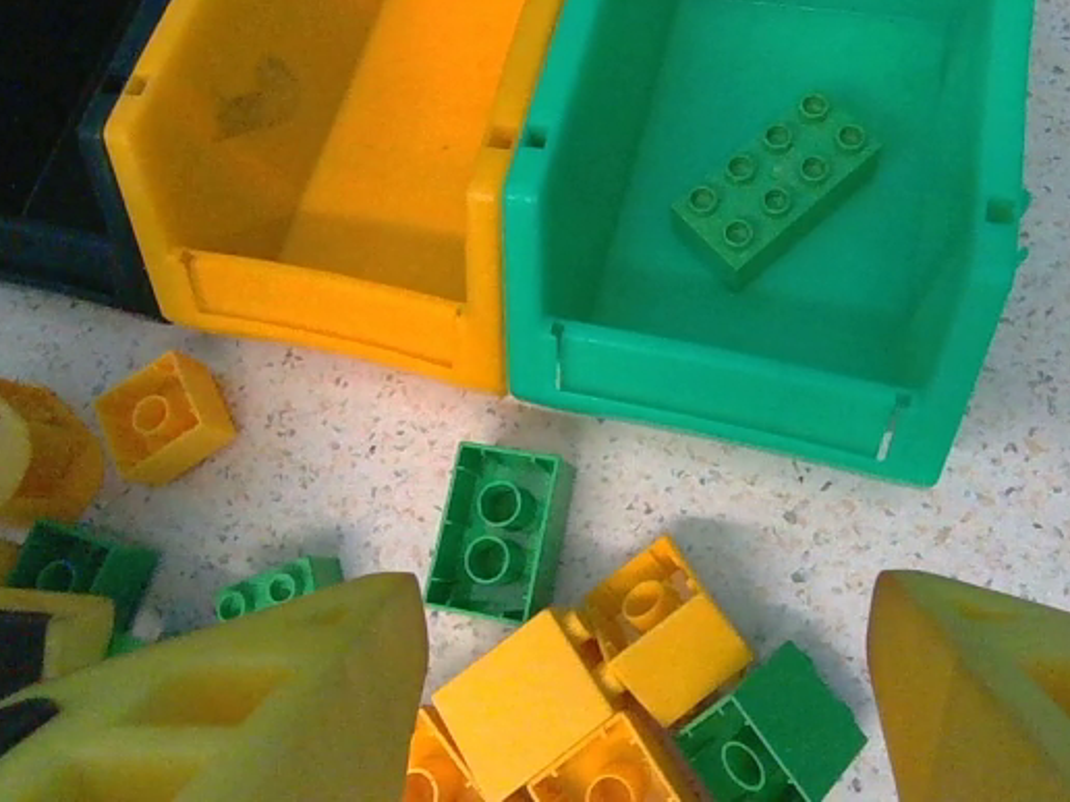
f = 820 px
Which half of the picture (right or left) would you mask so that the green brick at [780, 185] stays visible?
left
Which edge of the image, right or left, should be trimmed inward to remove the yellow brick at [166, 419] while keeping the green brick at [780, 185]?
left
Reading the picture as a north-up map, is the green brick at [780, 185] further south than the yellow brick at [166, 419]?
no
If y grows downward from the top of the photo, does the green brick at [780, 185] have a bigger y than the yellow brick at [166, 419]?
no
